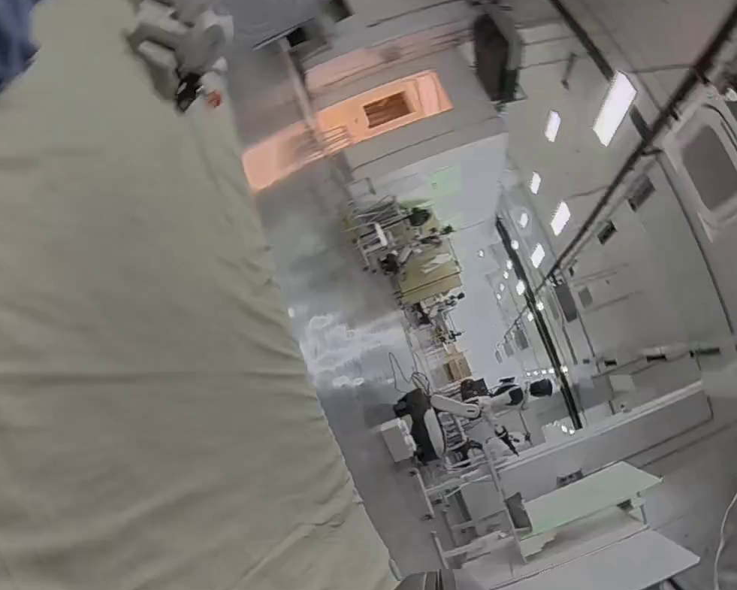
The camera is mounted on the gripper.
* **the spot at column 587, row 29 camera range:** 190.9 in
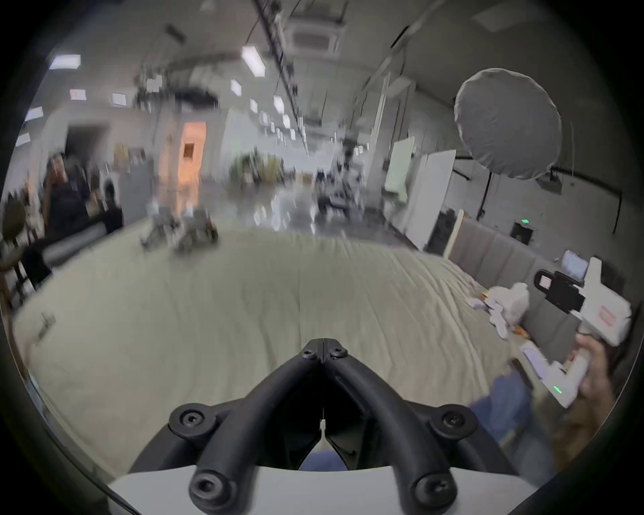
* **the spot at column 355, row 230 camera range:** 132.5 in
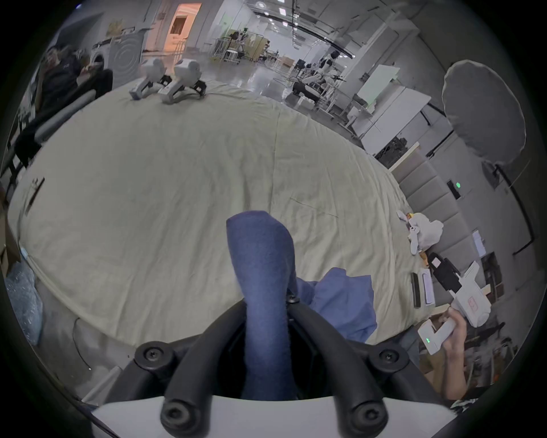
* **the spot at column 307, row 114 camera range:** 101.0 in
